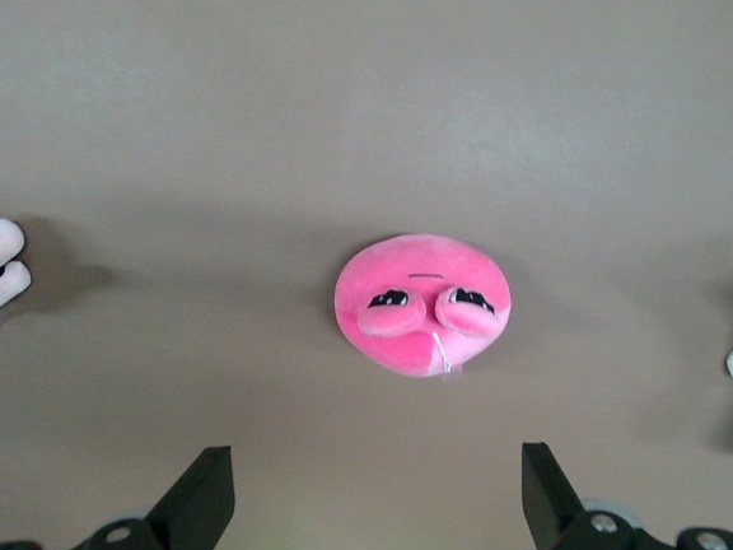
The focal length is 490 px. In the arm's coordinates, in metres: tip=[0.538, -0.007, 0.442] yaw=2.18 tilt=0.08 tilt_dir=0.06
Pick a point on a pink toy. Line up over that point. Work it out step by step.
Pink toy: at (423, 301)
Spot straight below the gripper: (409, 276)
Error right in the image ≈ 0.014 m
Error up in the image ≈ -0.016 m
Image right, in the arm's axes = (cos(yaw), sin(yaw)) = (cos(2.18), sin(2.18)) = (-0.572, 0.820)
Image up, in the arm's axes = (-sin(yaw), cos(yaw)) = (-0.820, -0.572)
Move = error right * image right + error up * image up = 0.014 * (-0.572, 0.820) + (-0.016) * (-0.820, -0.572) = (0.005, 0.021) m
New position = tip + move = (0.538, -0.007) + (0.005, 0.021) = (0.543, 0.014) m
Distance to move = sqrt(0.005^2 + 0.021^2) = 0.022 m
Already lined up (within 0.02 m)? 0.022 >= 0.02, so no
